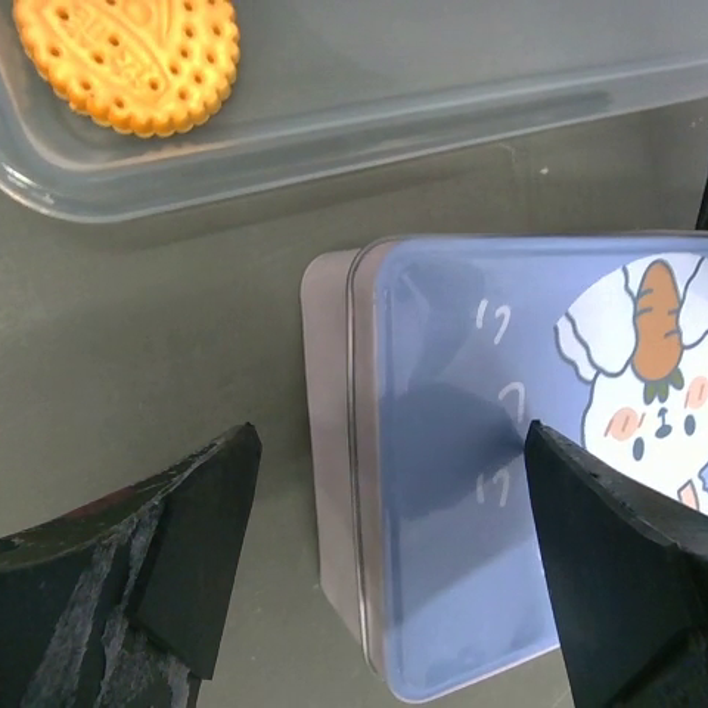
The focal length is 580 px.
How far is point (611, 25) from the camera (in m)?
0.214
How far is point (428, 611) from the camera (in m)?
0.142
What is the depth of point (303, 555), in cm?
18.2
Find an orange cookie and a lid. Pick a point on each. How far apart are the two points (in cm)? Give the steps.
Orange cookie: at (145, 67), depth ≈ 13.5 cm
Lid: at (617, 339), depth ≈ 16.4 cm
Gap in the image plane ≈ 13.7 cm
Depth gap = 16.4 − 13.5 = 2.9 cm
Distance = √(gap in the image plane² + depth gap²) = √(13.7² + 2.9²) = 14.0 cm
